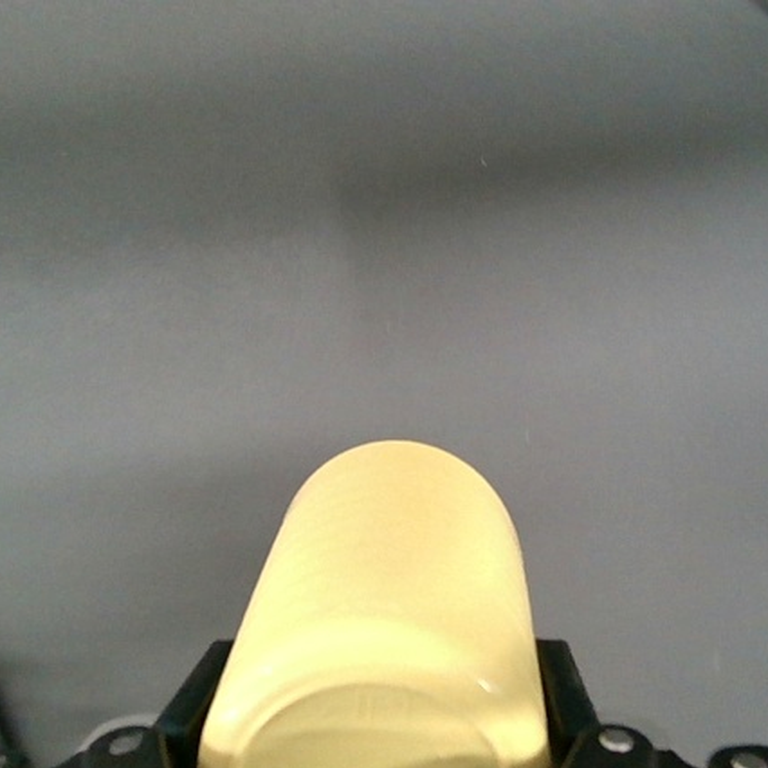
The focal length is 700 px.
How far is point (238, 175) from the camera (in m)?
0.411
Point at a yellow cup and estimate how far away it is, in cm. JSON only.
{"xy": [374, 738], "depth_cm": 11.4}
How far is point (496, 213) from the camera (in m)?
0.411
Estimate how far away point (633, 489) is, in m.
0.443
